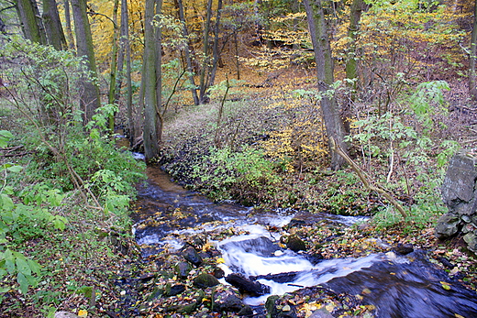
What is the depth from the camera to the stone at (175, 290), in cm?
428.9
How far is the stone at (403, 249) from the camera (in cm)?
437.1
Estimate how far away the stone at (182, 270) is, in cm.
482.2
